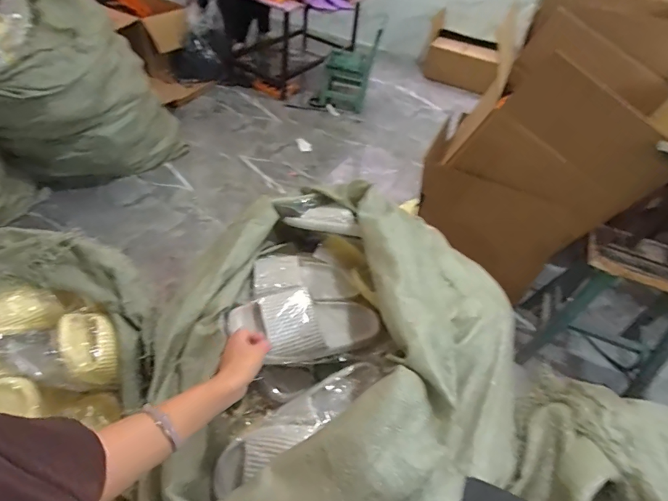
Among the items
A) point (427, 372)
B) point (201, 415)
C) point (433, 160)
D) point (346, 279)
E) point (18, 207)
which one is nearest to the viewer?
point (201, 415)

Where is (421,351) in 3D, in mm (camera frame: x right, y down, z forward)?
(121, 139, 554)

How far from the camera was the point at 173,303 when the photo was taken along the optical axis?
67.6 centimetres

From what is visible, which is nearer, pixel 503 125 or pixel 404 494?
pixel 404 494

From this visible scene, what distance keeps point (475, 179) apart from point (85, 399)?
1.28 m

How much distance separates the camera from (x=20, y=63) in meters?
1.45

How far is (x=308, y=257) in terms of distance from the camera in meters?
0.82

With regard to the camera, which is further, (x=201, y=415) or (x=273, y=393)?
(x=273, y=393)

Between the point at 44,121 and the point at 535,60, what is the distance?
1852mm

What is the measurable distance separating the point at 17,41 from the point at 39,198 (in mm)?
628

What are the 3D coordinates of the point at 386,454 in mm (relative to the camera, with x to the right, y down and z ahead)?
(64, 248, 488)

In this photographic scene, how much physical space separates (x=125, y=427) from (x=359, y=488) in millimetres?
273

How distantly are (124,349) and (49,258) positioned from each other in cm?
18.8

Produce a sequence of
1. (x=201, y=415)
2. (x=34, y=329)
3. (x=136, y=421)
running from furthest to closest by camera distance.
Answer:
(x=34, y=329) → (x=201, y=415) → (x=136, y=421)

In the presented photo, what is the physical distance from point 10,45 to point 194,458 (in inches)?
61.92

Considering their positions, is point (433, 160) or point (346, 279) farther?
point (433, 160)

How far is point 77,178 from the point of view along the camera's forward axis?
1.78 meters

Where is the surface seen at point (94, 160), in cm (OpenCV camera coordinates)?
(-101.3, -38.3, 172.6)

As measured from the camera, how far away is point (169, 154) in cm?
212.4

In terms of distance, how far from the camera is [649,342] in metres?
1.38

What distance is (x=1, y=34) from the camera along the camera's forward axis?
1.39 meters

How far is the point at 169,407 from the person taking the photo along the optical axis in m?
0.48

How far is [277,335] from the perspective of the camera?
0.67 meters
